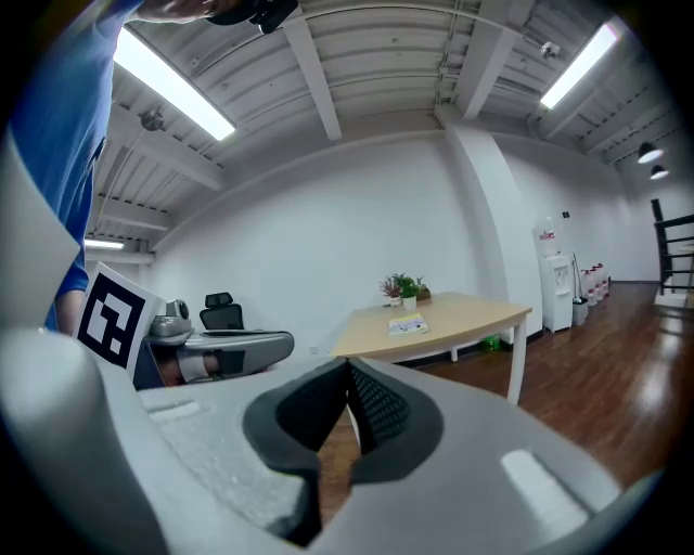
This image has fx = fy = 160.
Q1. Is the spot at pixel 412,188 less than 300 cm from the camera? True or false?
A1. True

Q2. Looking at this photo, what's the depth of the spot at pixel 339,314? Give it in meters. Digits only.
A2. 1.705

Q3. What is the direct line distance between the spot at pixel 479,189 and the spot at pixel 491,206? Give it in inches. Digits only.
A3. 8.9

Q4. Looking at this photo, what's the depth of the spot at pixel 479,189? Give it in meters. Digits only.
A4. 1.310

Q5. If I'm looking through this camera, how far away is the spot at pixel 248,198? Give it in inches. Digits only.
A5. 74.8

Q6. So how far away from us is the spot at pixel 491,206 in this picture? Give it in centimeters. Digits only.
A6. 125.3

